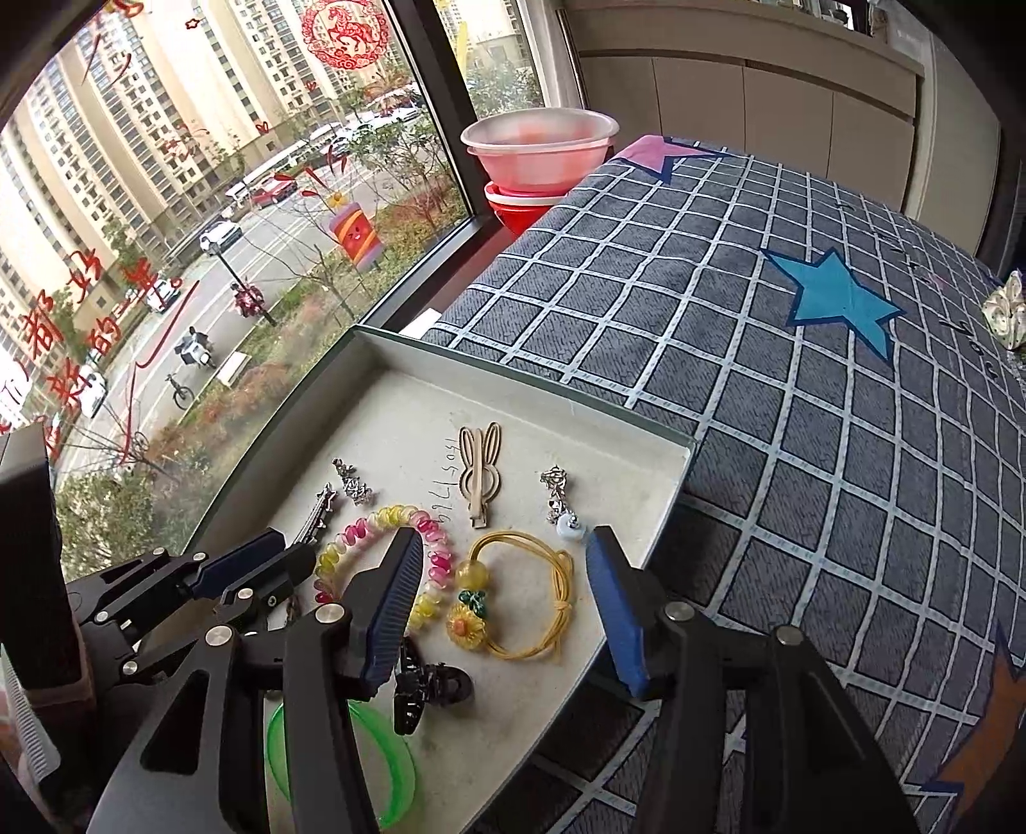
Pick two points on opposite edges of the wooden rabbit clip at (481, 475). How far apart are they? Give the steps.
Physical size ≈ 1.9 cm
Endpoints: (460, 475), (499, 475)
Size in pixels = 499 − 460 = 39 px
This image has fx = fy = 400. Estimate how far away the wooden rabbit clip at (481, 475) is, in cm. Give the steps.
Depth = focal length × physical size / size in pixels = 400 × 1.9 / 39 = 19.5 cm
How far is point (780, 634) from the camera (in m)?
0.06
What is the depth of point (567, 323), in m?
0.23
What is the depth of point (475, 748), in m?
0.12
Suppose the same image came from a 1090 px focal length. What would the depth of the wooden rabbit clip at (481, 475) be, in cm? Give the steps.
Depth = focal length × physical size / size in pixels = 1090 × 1.9 / 39 = 53.1 cm
